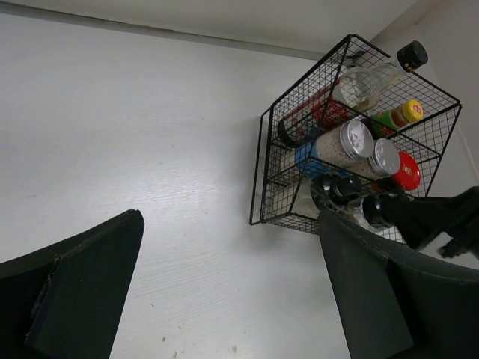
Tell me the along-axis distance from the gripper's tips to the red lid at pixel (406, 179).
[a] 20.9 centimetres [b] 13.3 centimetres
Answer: a
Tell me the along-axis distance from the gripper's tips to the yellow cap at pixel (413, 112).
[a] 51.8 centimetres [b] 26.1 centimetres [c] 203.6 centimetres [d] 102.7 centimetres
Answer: b
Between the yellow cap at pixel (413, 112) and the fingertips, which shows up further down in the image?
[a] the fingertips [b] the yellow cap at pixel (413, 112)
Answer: a
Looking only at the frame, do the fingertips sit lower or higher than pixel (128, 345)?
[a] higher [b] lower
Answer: a
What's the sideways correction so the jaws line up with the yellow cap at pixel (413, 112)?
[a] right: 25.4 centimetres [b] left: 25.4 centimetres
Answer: a
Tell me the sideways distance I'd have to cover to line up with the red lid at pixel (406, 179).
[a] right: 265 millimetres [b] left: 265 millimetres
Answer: a
